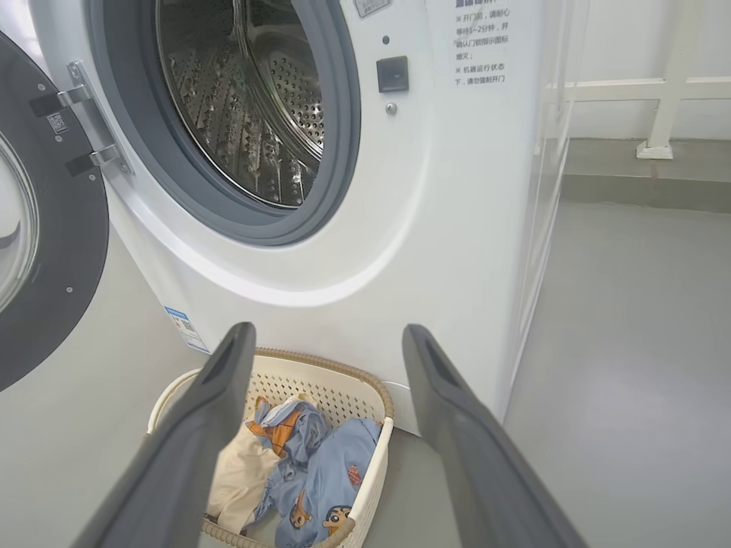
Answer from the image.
depth at the spot at (662,214) - 0.86 m.
lens-to-spot at (701,250) distance - 0.75 m.
true distance the spot at (716,495) to the spot at (574,225) - 0.57 m.
measured depth of the spot at (609,158) - 0.95 m.
